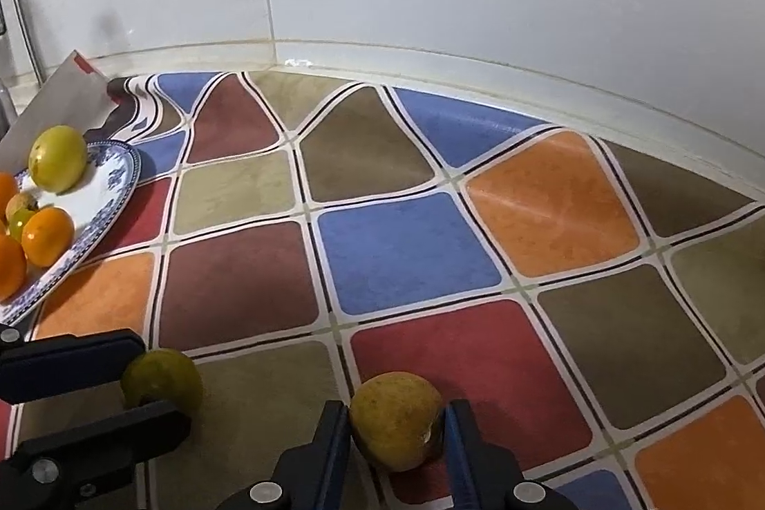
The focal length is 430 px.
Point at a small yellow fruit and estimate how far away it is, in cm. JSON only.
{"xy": [395, 409], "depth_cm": 10.9}
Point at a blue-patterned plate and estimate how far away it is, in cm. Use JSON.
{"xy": [96, 200], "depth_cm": 21.7}
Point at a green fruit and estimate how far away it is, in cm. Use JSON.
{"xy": [57, 157], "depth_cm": 21.5}
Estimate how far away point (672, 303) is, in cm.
16.3
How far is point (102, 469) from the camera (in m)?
0.081
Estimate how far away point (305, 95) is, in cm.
22.8
